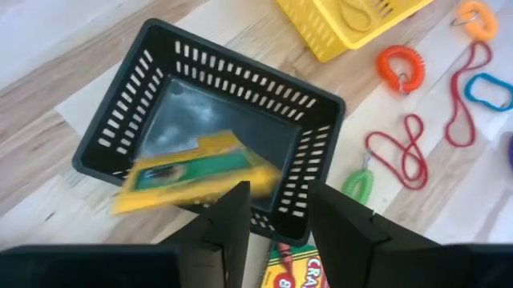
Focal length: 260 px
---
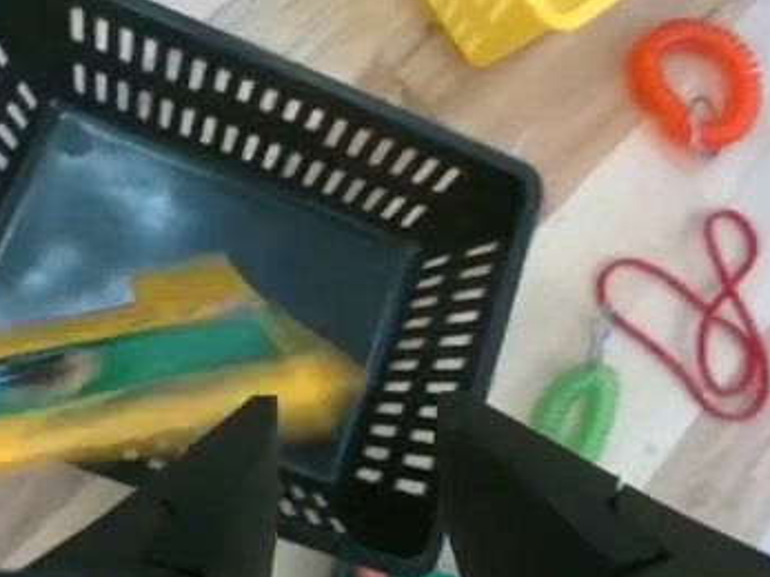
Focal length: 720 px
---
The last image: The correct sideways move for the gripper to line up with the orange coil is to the right.
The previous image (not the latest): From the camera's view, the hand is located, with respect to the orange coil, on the left.
